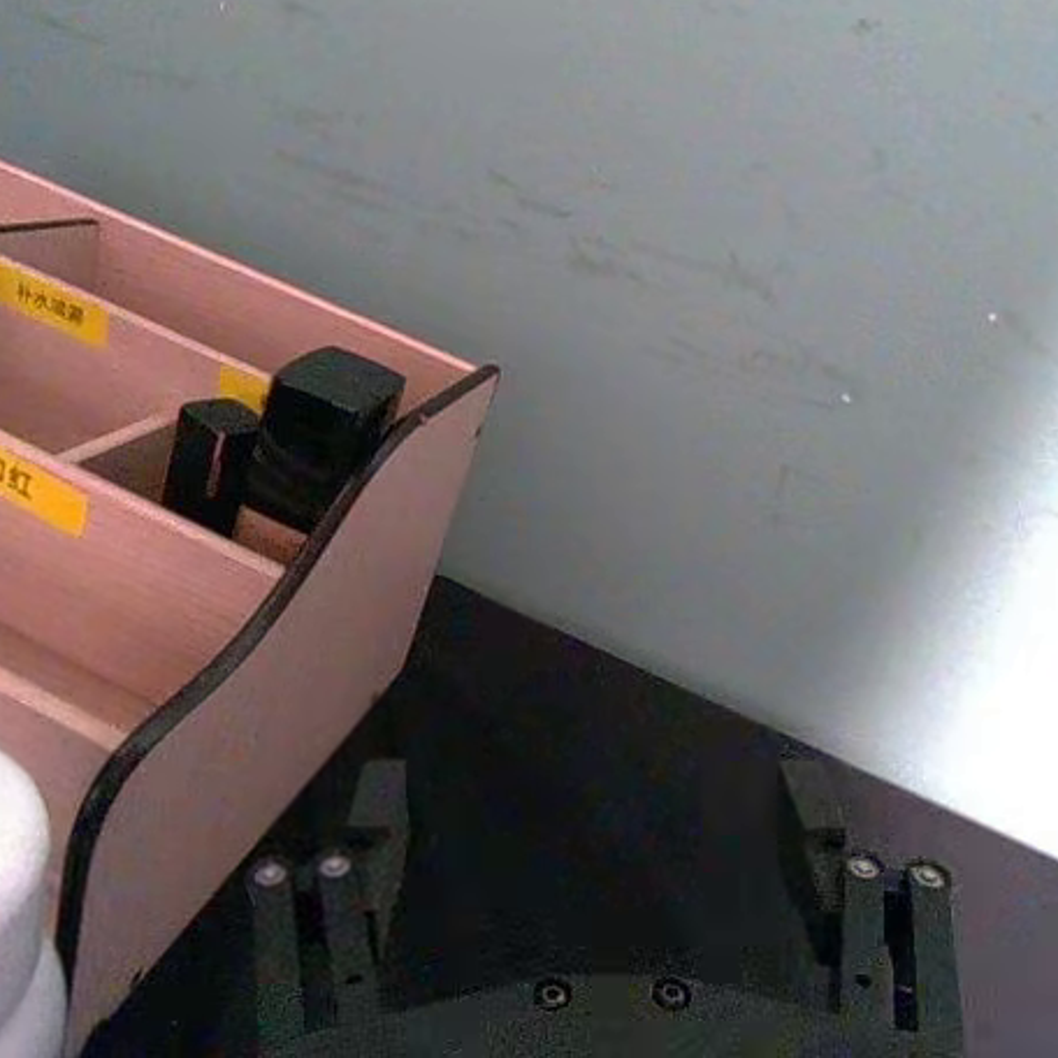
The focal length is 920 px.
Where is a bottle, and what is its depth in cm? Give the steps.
Location: (330, 402)
Opposite edges: (261, 429), (352, 475)
Apparent size = √((352 − 261)² + (475 − 429)²) = 102 px
True size ≈ 2.7 cm
Depth = focal length × true size ÷ apparent size = 920 × 2.7 ÷ 102 = 24.4 cm
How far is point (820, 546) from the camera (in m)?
0.409
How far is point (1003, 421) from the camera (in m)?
0.369
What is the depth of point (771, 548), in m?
0.416
